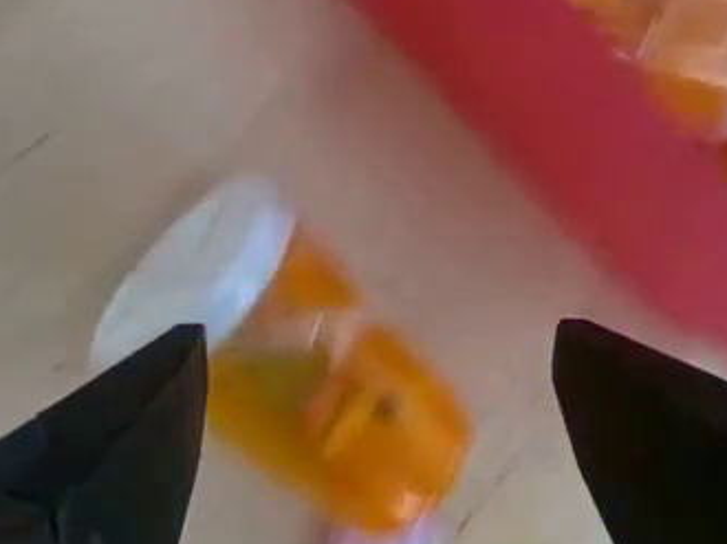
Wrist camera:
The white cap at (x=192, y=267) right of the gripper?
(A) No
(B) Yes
A
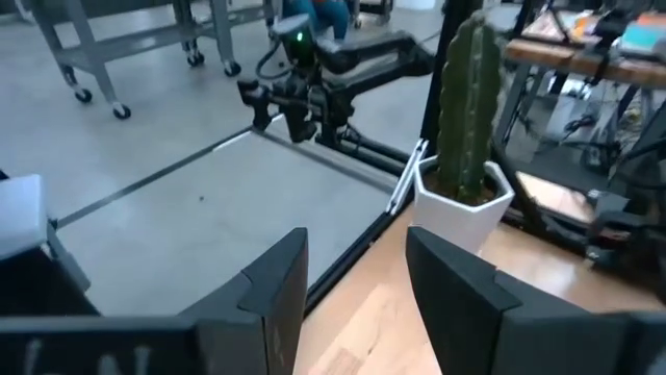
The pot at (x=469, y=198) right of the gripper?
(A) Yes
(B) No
A
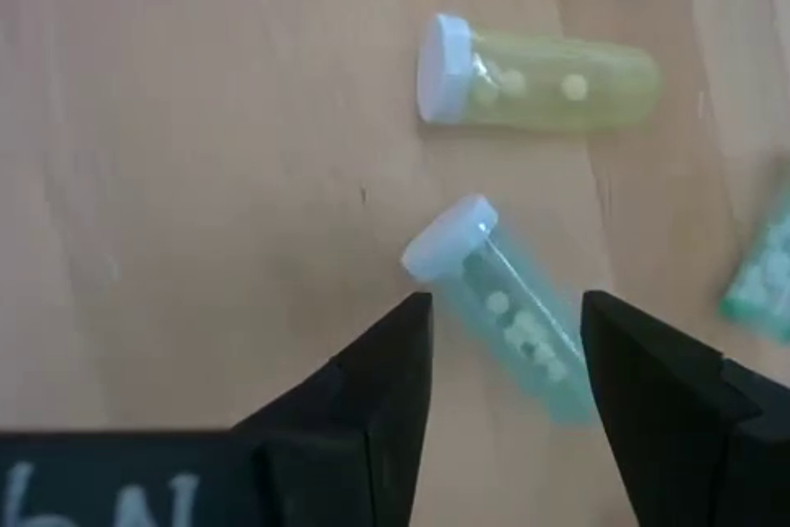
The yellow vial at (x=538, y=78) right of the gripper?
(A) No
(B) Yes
B
